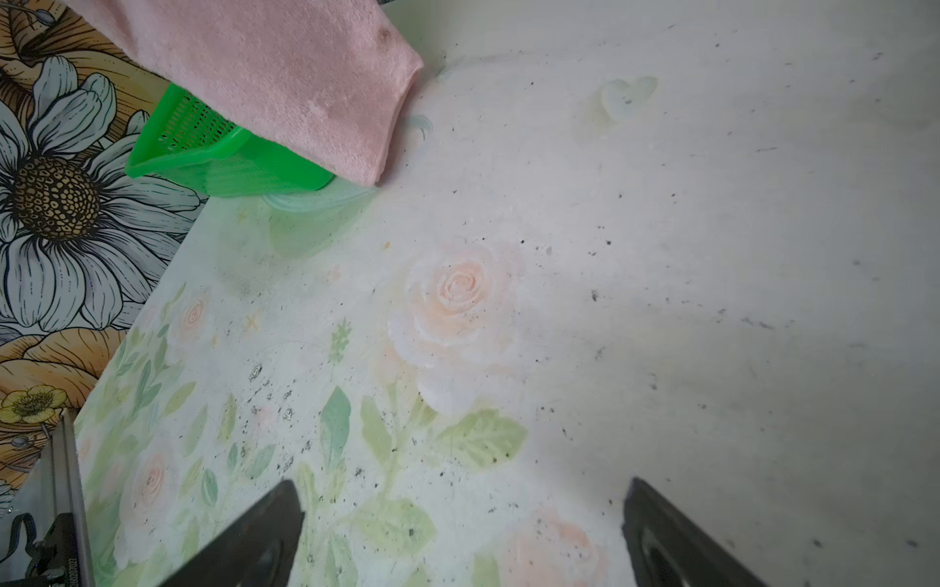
Because of the pink towel at (x=305, y=70), which side of the frame is the safe lane, right or left? Return JSON.

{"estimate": "right"}

Swinging the camera left or right would put the green basket at (x=262, y=166) farther from the centre of view. Which is it? Return JSON.

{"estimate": "right"}

Which way, left or right, is the correct direction to pan the camera to centre the pink towel at (x=305, y=70)? Return JSON.

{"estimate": "left"}

